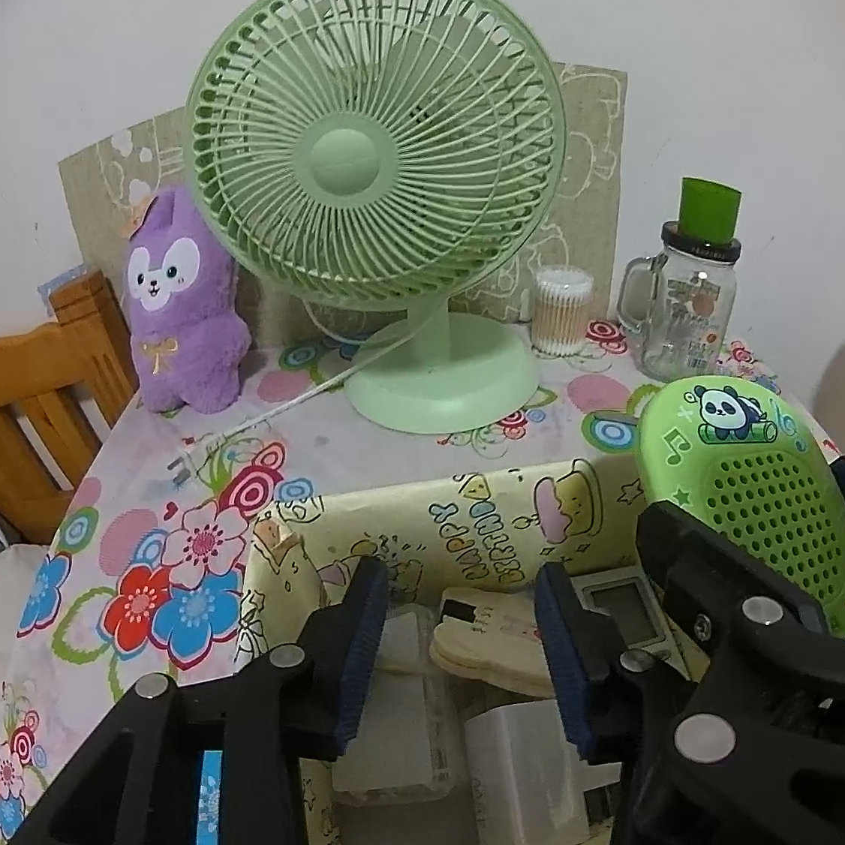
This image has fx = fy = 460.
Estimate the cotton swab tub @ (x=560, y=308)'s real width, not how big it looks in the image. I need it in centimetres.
5.3 centimetres
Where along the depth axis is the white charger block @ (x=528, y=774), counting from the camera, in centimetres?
12.3 centimetres
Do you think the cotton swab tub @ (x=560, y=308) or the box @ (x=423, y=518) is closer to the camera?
the box
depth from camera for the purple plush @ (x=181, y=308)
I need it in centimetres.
33.7 centimetres
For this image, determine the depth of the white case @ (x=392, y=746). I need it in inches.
5.9 inches
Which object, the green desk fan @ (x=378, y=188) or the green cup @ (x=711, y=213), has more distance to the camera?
the green cup
